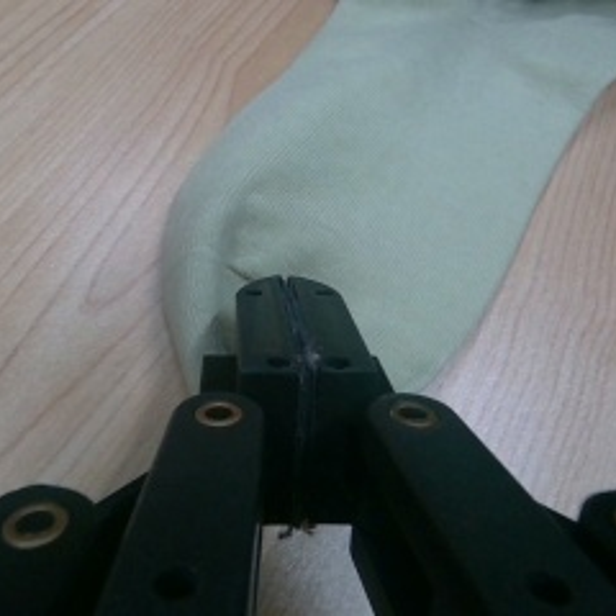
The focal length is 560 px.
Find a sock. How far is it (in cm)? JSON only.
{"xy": [365, 186], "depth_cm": 12.2}
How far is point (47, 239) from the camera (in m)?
0.121
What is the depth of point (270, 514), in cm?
7.7
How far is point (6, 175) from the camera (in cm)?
12.9
